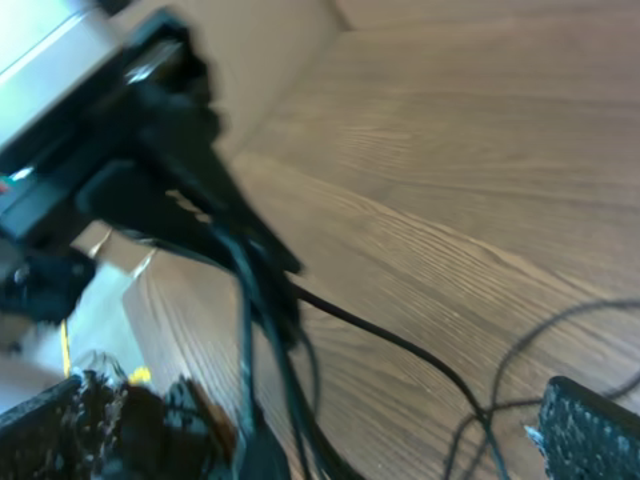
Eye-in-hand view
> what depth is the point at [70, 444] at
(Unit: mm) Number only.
77
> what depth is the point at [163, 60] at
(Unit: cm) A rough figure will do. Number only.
16
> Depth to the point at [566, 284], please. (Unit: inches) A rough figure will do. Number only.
15
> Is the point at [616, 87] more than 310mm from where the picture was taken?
yes
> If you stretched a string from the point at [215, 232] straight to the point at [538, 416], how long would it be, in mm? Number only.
320
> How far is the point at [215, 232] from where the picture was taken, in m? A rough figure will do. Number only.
0.16
